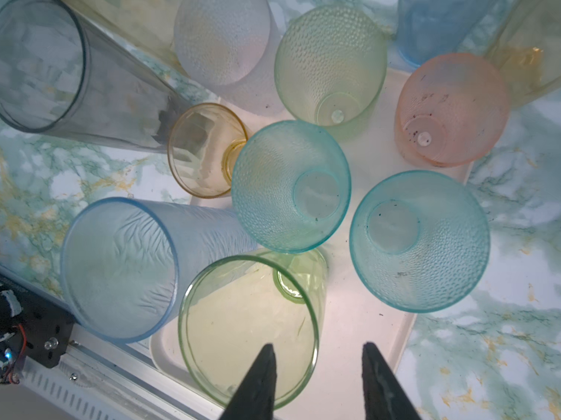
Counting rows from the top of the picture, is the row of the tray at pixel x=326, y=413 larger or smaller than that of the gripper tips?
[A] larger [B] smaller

[A] larger

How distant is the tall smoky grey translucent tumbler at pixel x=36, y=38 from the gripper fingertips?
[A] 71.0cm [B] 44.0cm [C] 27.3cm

[C] 27.3cm

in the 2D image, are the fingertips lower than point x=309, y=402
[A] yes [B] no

[B] no

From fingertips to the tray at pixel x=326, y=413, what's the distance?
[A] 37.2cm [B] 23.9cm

[B] 23.9cm

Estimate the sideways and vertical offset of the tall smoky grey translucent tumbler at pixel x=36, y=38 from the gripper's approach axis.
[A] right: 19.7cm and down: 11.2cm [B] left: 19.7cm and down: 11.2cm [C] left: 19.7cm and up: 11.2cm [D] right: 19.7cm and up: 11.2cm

[C] left: 19.7cm and up: 11.2cm

